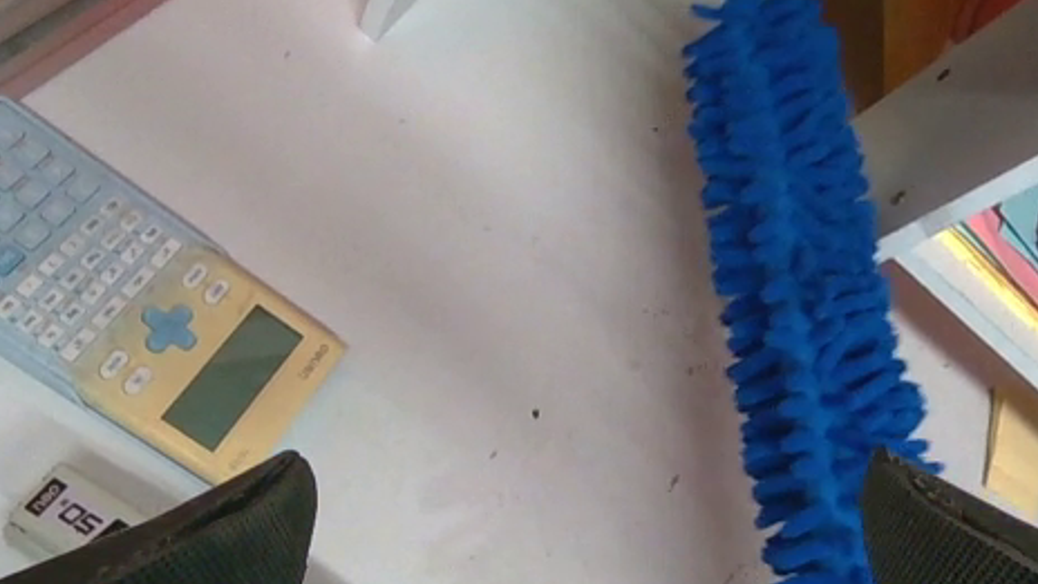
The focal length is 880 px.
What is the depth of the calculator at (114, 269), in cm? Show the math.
True size ≈ 8.1 cm
Edges: (38, 378), (160, 204)
Apparent size = sqrt((160 - 38)^2 + (378 - 204)^2) = 213 px
Distance = focal length * true size / apparent size = 880 * 8.1 / 213 = 33.5 cm
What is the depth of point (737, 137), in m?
0.38
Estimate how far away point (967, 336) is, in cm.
58.8
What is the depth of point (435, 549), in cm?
37.7
